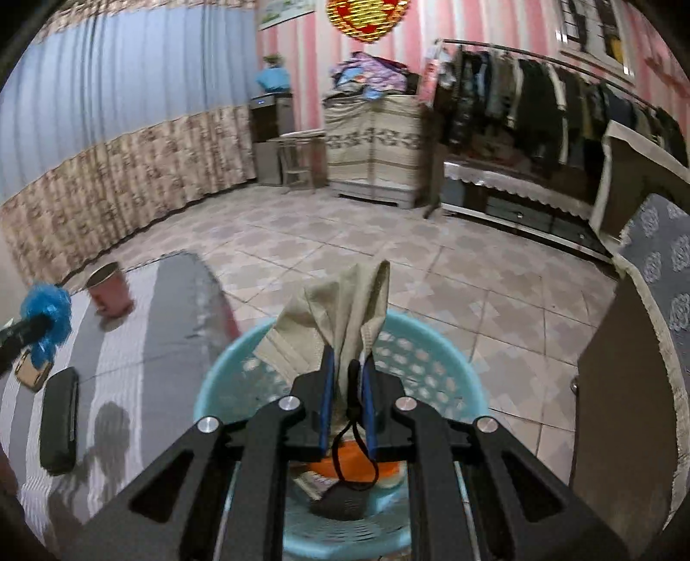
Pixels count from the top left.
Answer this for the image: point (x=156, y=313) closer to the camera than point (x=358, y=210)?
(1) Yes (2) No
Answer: (1)
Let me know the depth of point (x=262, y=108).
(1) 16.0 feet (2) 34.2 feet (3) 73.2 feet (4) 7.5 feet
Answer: (4)
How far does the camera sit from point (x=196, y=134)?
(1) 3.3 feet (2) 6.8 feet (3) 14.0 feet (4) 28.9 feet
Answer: (2)
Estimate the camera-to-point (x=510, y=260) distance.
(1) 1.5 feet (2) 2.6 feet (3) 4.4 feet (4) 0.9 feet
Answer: (3)
